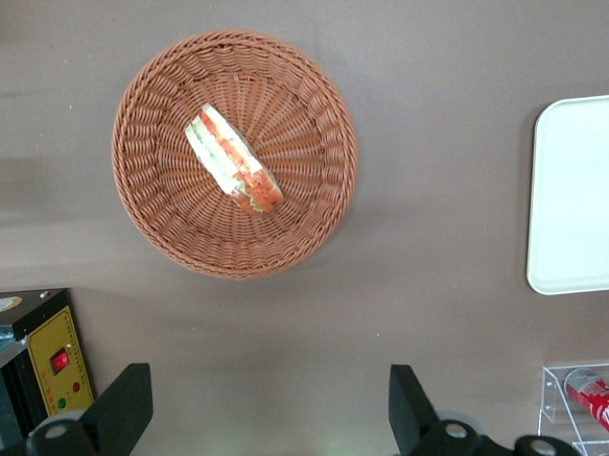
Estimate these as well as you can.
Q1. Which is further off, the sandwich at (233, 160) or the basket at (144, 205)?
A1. The basket

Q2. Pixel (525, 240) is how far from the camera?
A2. 56.3 cm

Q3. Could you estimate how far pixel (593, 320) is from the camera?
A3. 59.1 cm

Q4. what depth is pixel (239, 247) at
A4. 54.5 cm

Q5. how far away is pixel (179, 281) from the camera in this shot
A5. 58.2 cm

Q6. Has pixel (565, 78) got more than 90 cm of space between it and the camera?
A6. No

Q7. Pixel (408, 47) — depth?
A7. 50.5 cm

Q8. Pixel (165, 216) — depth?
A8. 52.9 cm

